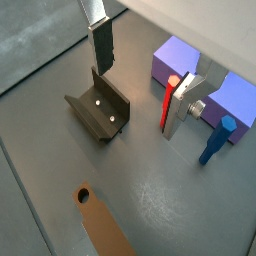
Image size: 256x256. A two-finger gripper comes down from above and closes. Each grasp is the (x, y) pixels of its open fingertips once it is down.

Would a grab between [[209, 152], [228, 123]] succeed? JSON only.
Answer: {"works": true}

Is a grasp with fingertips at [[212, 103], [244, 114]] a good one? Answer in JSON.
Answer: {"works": false, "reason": "misses"}

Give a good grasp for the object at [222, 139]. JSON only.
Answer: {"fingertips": [[207, 125], [231, 148]]}

